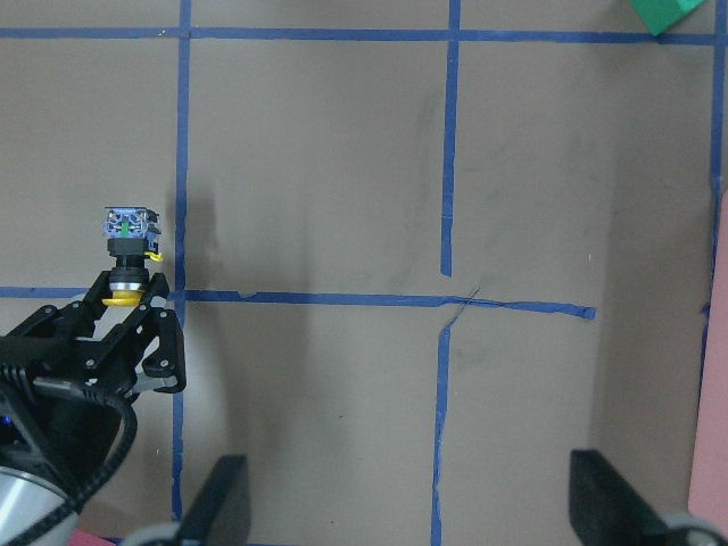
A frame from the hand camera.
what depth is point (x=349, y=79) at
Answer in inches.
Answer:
about 18.6 inches
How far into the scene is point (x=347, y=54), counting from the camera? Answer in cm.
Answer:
about 47.2 centimetres
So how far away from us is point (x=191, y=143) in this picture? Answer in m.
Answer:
about 0.478 metres
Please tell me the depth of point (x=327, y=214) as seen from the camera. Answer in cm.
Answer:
about 47.7 centimetres
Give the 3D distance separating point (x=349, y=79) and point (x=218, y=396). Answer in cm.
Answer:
about 31.1 centimetres
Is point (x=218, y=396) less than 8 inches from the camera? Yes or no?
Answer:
no
